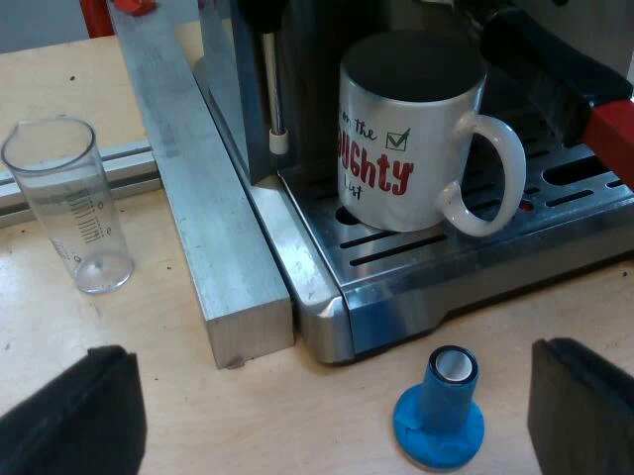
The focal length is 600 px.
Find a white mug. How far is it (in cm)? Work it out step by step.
Position in the image: (411, 139)
Endpoints: (429, 225), (435, 37)
Span in pixels = √((435 - 429)² + (225 - 37)²) = 188 px
Real span ≈ 11.1 cm
Distance = focal length × real span / span in pixels = 600 × 11.1 / 188 = 35.4 cm
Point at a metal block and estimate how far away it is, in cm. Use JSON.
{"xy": [208, 228], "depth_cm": 39.1}
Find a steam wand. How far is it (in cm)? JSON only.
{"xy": [275, 89], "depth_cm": 36.5}
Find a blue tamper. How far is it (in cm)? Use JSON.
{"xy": [441, 411], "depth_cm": 31.0}
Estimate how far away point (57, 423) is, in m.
0.087
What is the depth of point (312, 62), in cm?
36.3
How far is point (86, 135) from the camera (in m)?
0.365
